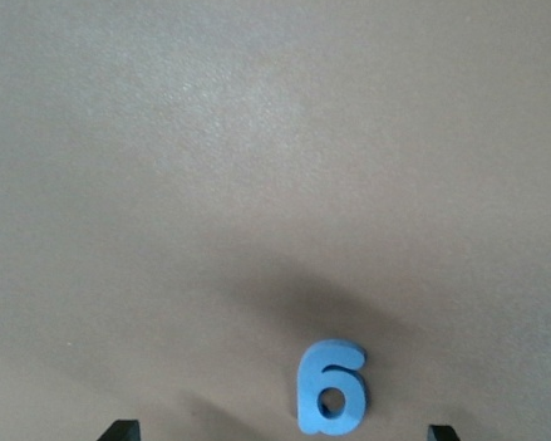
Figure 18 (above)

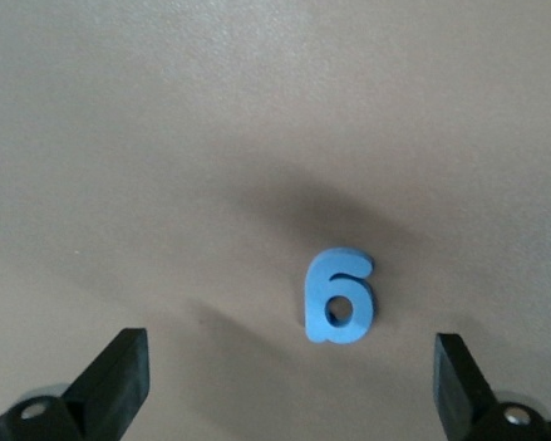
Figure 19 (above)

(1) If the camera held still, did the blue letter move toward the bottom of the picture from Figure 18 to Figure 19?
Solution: no
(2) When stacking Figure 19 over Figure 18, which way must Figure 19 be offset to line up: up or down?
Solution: down
